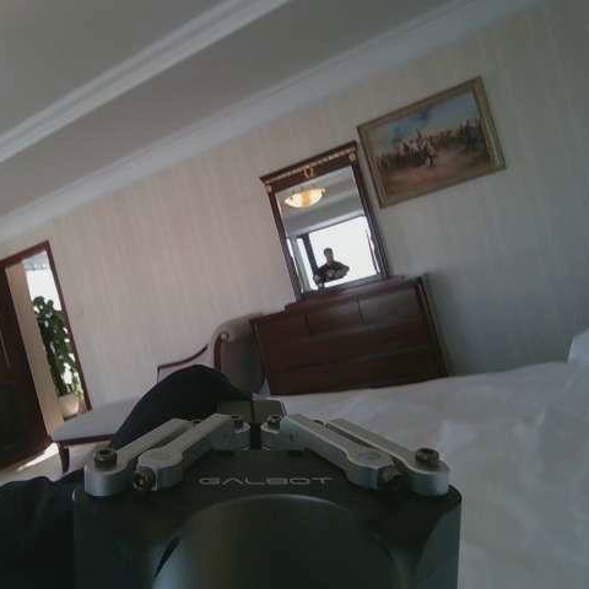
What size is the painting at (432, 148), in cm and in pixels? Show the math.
Actual span ≈ 59.4 cm
Opposite edges: (417, 101), (445, 187)
Span in the image = √((445 − 417)² + (187 − 101)²) = 90 px
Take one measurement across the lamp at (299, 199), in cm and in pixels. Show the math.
Actual span ≈ 27.6 cm
Opposite edges: (286, 203), (323, 194)
Span in the image = √((323 − 286)² + (203 − 194)²) = 38 px
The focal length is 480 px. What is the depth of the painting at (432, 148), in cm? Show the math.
Distance from the camera = focal length × actual span / span in the image = 480 × 59.4 / 90 = 316.8 cm
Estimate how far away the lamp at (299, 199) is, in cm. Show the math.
Distance from the camera = focal length × actual span / span in the image = 480 × 27.6 / 38 = 348.6 cm
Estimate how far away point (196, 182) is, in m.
3.936
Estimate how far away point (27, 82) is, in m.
2.845
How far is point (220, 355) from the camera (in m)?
3.182
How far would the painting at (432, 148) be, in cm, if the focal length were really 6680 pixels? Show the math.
Distance from the camera = focal length × actual span / span in the image = 6680 × 59.4 / 90 = 4408.8 cm
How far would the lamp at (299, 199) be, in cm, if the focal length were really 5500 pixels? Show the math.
Distance from the camera = focal length × actual span / span in the image = 5500 × 27.6 / 38 = 3994.7 cm
